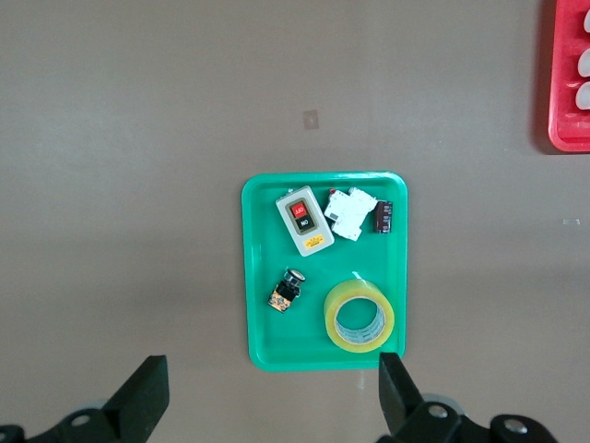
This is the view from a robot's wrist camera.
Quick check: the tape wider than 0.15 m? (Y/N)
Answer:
N.
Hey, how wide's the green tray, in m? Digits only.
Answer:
0.270
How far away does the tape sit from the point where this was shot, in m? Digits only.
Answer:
0.590
